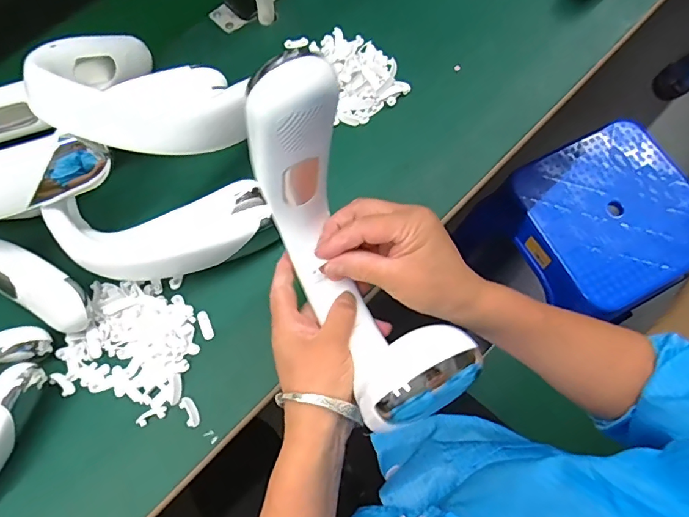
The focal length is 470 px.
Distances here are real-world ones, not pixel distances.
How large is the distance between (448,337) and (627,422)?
0.259 m

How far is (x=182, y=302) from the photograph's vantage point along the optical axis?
1.513ft

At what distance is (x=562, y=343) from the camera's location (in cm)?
37.2

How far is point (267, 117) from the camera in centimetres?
24.8

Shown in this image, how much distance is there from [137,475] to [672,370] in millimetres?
450

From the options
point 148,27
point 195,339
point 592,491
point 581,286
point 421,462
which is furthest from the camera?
point 581,286

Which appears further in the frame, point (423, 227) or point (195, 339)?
point (195, 339)

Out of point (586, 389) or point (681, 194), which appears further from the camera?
point (681, 194)

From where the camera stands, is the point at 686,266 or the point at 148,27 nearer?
the point at 148,27

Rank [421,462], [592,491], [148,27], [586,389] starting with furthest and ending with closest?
[148,27], [421,462], [586,389], [592,491]

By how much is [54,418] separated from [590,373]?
18.39 inches

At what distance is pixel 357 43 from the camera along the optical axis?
55.3 cm

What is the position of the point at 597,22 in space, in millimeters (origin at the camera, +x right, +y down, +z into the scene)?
(309, -288, 576)

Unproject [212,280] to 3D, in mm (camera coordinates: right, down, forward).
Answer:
(-131, 22, 470)

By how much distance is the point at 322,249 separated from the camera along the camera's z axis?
35.4 cm

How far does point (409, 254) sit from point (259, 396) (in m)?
0.207

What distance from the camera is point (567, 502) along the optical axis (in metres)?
0.286

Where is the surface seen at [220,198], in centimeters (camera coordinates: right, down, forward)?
(-11.7, -5.7, 44.4)

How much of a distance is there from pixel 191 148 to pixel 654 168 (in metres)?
0.828

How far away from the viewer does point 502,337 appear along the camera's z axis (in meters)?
0.372

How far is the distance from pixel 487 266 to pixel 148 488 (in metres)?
0.894

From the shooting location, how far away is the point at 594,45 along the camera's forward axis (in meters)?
0.574

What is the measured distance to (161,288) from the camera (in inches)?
18.40
